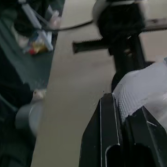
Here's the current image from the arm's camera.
**what is distance of the surface at (133,106) to the camera
Tell me briefly.**
It's about 7 centimetres away.

**How far is the limp strap at (163,108) from me, looking through this camera? Tell me briefly.**
9 centimetres.

**Depth of the surface at (158,147) from the viewer? Tell me briefly.**
The depth is 6 centimetres.

